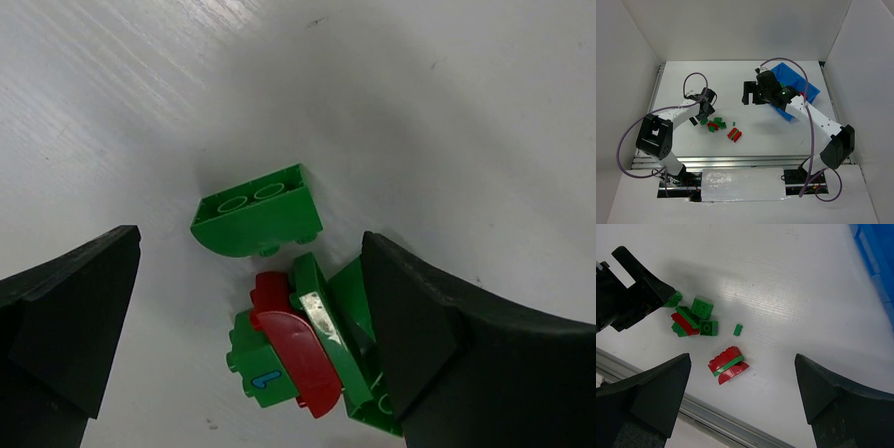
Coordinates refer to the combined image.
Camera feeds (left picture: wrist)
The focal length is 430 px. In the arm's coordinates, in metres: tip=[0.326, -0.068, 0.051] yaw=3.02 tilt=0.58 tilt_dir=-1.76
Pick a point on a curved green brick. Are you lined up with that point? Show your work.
Curved green brick: at (256, 212)
Going straight down, the gripper lands at: (247, 228)
Offset right in the image: about 0.004 m
Offset up in the image: about 0.007 m
Image right, in the arm's axes = (cos(yaw), sin(yaw)) = (cos(3.02), sin(3.02)) = (-0.993, 0.121)
Image up, in the arm's axes = (-sin(yaw), cos(yaw)) = (-0.121, -0.993)
Move = offset right * image right + offset up * image up = 0.004 * (-0.993, 0.121) + 0.007 * (-0.121, -0.993) = (-0.005, -0.006) m
Target = tip + move = (0.326, -0.068) + (-0.005, -0.006) = (0.321, -0.074) m
Length of the move = sqrt((-0.005)^2 + (-0.006)^2) = 0.008 m
Lined up (within 0.02 m)? 0.008 < 0.02, so yes
